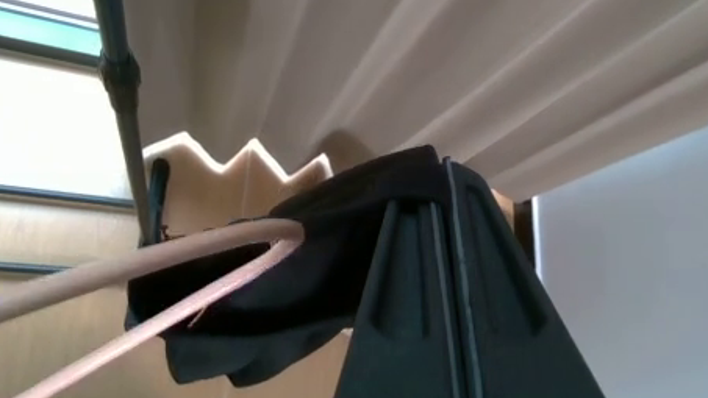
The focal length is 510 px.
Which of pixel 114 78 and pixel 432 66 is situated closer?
pixel 114 78

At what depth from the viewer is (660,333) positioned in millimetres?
1063

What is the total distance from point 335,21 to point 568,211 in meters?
0.899

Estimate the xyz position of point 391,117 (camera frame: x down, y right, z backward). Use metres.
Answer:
(-0.178, 0.083, -1.098)

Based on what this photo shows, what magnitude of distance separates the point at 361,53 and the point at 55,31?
2.680 feet

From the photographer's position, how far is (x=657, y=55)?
757mm

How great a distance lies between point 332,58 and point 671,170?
0.796 metres

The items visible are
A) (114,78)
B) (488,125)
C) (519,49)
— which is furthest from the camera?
(488,125)

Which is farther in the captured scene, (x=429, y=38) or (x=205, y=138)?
(x=205, y=138)

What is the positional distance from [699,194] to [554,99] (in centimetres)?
42.5

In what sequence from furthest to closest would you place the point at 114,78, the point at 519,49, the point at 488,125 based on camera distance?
1. the point at 488,125
2. the point at 519,49
3. the point at 114,78

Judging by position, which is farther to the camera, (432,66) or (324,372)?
(324,372)

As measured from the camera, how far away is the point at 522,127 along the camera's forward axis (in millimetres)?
1030

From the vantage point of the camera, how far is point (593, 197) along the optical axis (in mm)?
1272

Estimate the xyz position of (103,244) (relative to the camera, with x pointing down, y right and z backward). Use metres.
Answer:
(0.100, -0.548, -1.155)

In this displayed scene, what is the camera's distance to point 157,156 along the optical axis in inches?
50.31

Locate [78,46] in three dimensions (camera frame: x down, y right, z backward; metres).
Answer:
(-0.359, -0.641, -1.230)

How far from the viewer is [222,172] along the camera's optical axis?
4.250 ft

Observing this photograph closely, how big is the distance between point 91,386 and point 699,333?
49.83 inches

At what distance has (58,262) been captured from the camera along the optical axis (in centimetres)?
111.0

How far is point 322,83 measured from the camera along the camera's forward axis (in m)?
0.947

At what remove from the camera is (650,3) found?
2.099 feet

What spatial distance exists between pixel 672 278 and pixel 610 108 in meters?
0.411
